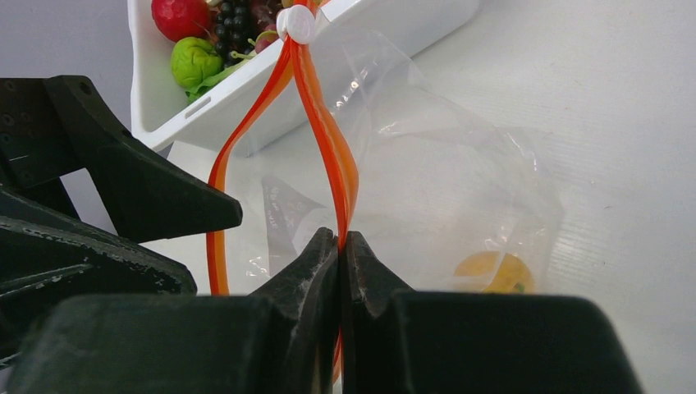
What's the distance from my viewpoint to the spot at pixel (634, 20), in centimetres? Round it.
~32 centimetres

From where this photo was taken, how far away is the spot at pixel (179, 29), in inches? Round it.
~18 inches

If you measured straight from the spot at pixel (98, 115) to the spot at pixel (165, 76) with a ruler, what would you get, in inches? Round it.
~13 inches

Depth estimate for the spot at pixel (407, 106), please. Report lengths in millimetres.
~393 millimetres

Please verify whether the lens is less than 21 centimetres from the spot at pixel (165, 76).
no

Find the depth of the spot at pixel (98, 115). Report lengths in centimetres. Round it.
~19 centimetres

